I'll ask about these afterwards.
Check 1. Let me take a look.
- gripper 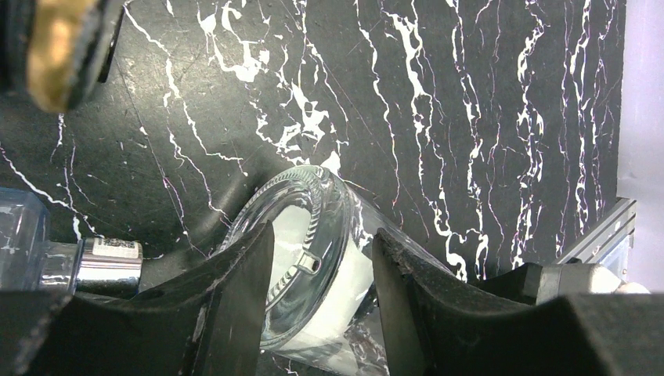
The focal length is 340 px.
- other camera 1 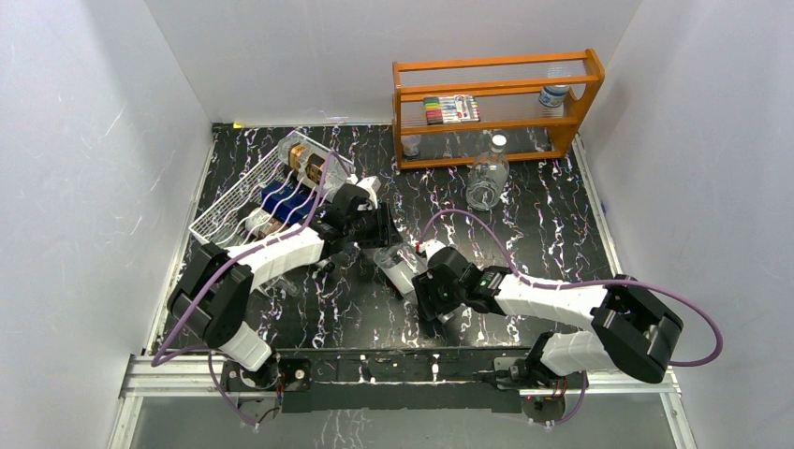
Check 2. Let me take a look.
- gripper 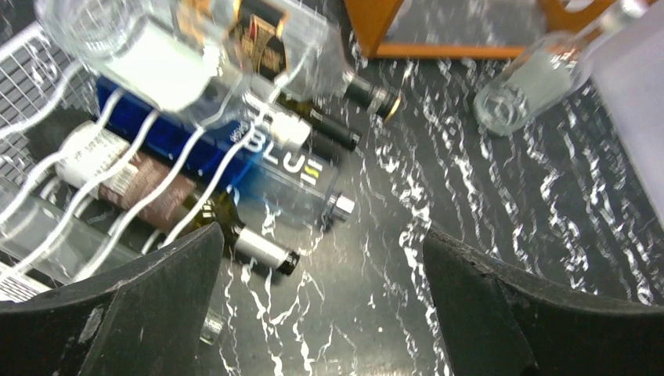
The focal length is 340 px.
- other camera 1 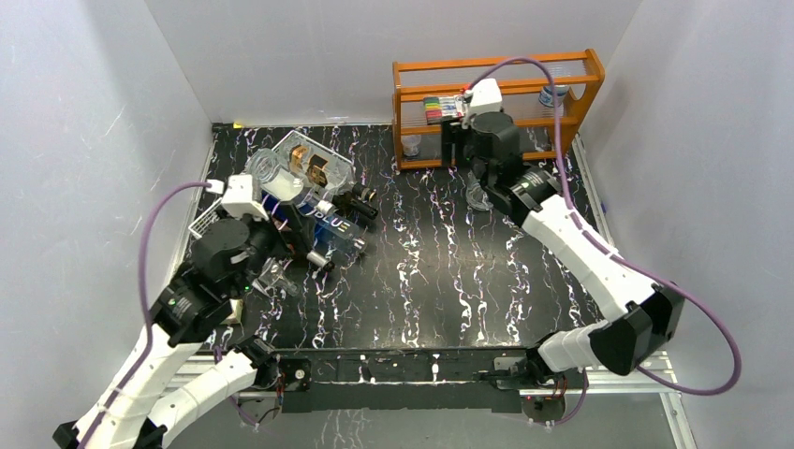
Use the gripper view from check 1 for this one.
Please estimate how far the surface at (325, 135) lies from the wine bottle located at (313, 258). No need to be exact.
About 0.10 m apart.
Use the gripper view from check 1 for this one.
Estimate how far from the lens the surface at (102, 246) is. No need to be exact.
Approximately 0.13 m.
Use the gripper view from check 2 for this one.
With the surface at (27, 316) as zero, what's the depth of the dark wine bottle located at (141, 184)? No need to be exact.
0.27 m behind.
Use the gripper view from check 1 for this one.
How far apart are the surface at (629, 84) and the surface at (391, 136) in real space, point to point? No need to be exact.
About 0.46 m apart.
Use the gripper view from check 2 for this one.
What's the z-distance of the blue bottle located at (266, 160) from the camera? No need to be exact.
Estimated at 0.37 m.
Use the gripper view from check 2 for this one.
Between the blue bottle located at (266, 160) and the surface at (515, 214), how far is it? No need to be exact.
I'd say 0.41 m.
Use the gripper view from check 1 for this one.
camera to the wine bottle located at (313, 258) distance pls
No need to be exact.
About 0.16 m.
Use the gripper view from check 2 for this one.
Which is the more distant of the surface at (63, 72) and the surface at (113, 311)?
That would be the surface at (63, 72).
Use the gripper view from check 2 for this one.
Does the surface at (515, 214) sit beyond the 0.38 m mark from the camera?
yes
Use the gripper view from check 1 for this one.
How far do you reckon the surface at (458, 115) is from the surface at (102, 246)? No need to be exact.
Just about 0.28 m.
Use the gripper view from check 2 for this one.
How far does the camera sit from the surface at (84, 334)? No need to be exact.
The surface at (84, 334) sits about 0.07 m away.
